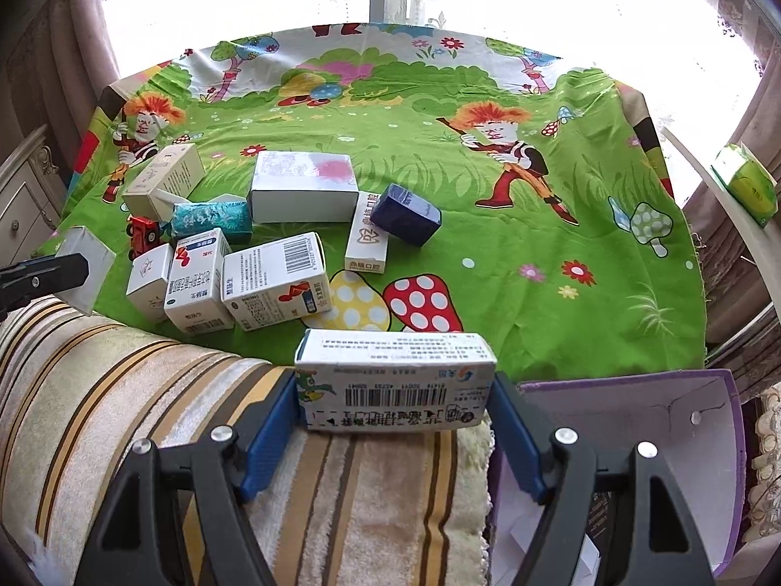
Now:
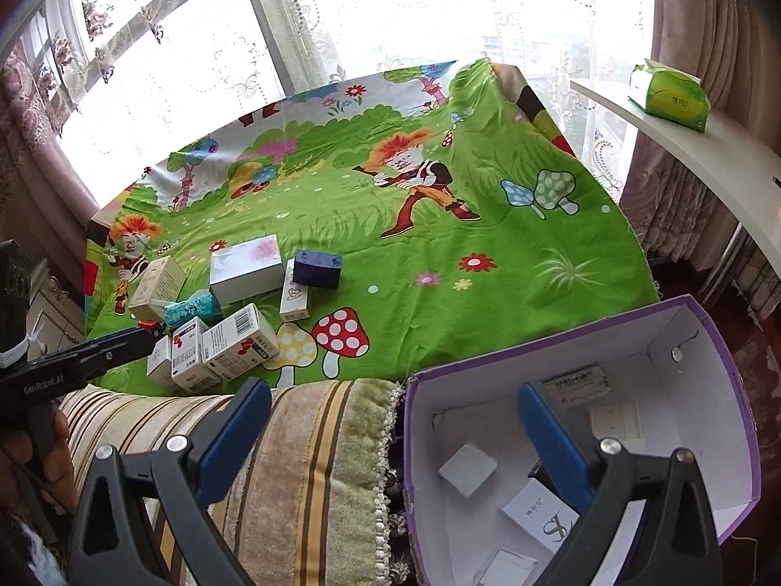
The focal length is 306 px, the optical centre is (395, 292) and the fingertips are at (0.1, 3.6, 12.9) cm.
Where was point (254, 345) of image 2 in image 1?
[306, 292]
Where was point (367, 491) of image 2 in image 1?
[473, 537]
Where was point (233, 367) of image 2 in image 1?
[261, 315]
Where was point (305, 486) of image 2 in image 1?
[420, 549]
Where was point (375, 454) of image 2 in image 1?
[485, 490]
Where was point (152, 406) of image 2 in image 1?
[137, 344]
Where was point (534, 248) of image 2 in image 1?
[631, 279]
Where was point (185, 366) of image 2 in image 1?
[189, 296]
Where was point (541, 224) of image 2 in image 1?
[640, 257]
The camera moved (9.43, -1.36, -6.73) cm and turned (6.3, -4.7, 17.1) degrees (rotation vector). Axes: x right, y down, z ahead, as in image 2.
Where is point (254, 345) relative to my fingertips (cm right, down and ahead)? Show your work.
In image 1: (306, 292)
Lens distortion: too large to triangulate
Depth ≈ 25.5 cm
Right of the camera ≈ -13.0 cm
Down from the camera ≈ 4.9 cm
From the fingertips = (right, down, depth) - fingertips = (-13.0, 4.9, 25.5) - (0.1, 3.6, 12.9) = (-13.1, 1.3, 12.6) cm
Between the fingers? no
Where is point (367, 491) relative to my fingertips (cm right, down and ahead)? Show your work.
In image 1: (473, 537)
Lens distortion: too large to triangulate
Depth ≈ 15.4 cm
Right of the camera ≈ -1.7 cm
Down from the camera ≈ 12.0 cm
From the fingertips = (right, down, depth) - fingertips = (-1.7, 12.0, 15.4) - (0.1, 3.6, 12.9) = (-1.8, 8.4, 2.5) cm
Between the fingers? no
